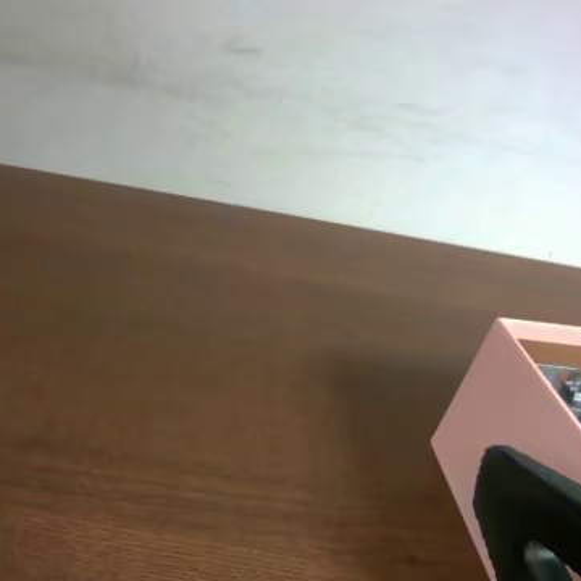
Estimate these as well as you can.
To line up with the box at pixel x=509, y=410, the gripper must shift right.
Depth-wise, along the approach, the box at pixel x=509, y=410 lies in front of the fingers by 6 inches.
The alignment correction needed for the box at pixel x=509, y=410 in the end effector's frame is 6 inches right and 4 inches down.
